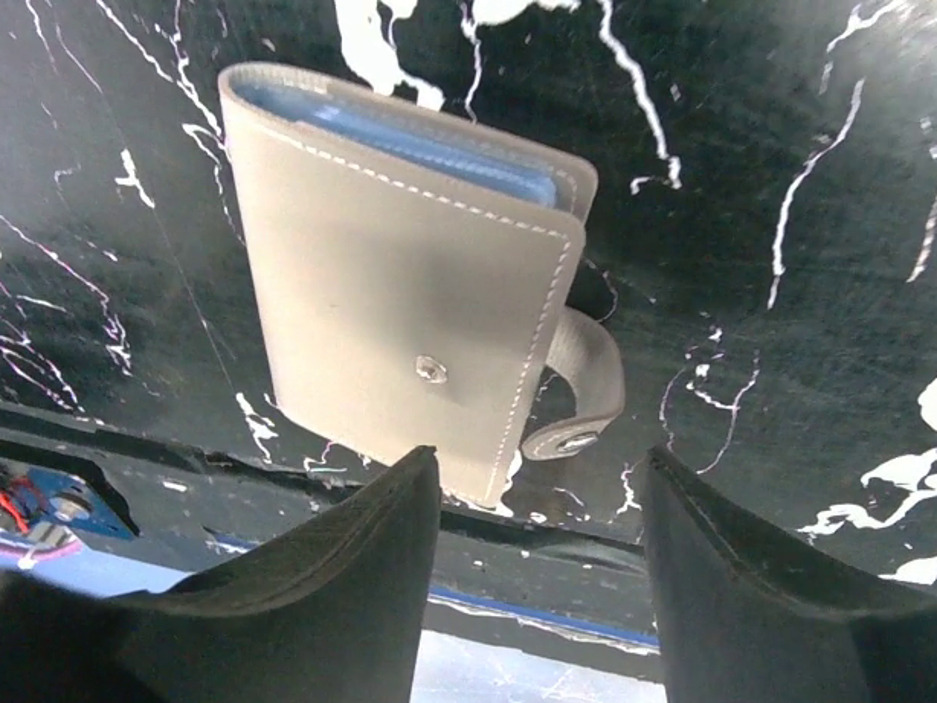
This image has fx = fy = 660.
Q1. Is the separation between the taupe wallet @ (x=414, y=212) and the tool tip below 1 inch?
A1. nope

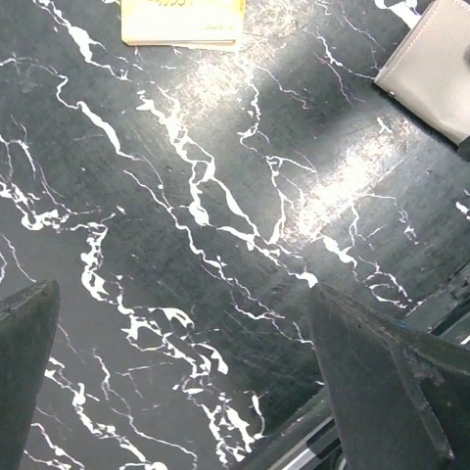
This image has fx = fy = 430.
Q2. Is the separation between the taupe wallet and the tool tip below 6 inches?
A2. nope

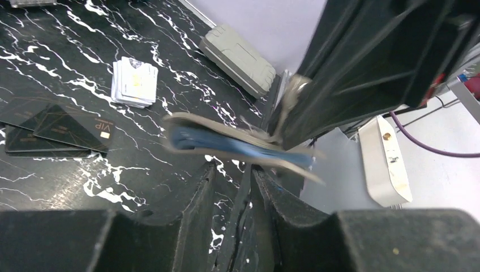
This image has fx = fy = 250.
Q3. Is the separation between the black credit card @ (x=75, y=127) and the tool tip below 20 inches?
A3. yep

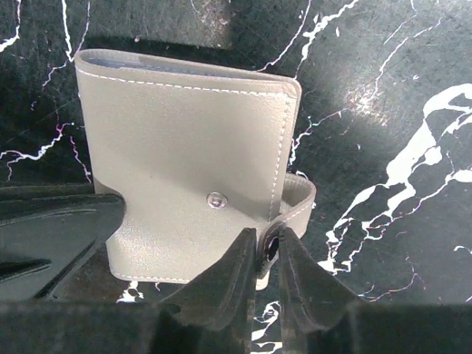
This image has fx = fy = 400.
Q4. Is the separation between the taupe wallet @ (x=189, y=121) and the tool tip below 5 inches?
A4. yep

